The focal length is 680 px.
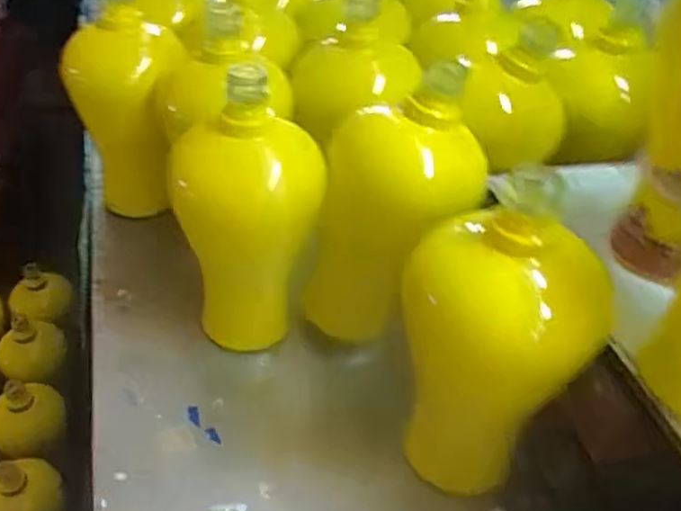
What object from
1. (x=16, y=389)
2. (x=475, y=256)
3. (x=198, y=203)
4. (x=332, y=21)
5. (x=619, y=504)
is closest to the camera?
(x=475, y=256)

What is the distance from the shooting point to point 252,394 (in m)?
0.551

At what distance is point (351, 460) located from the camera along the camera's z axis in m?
0.545

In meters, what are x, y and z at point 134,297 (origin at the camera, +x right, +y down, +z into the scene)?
(-0.181, 0.037, 0.575)

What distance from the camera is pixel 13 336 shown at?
0.980 meters

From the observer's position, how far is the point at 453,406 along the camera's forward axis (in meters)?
0.409

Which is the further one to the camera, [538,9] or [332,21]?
[538,9]

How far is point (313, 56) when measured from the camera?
578mm

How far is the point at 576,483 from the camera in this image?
0.425m

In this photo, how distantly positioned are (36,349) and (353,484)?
2.126 feet

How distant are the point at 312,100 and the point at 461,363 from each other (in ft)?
0.939

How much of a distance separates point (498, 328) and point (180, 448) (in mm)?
236

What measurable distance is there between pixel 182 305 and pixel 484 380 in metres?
0.281

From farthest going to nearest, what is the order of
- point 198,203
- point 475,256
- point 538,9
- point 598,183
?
point 538,9 > point 598,183 > point 198,203 > point 475,256

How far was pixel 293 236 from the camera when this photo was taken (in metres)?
0.443

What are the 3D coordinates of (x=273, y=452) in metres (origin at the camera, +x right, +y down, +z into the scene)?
(-0.056, 0.162, 0.549)

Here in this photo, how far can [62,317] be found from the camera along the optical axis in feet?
3.517

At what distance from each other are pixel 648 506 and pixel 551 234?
17.8 centimetres

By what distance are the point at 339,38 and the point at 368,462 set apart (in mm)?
348

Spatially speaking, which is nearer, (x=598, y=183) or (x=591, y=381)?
(x=591, y=381)

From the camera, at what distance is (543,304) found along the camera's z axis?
361mm

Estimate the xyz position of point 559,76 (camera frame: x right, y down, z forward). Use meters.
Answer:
(0.162, -0.135, 0.555)

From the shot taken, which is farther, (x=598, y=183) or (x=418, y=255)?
(x=598, y=183)
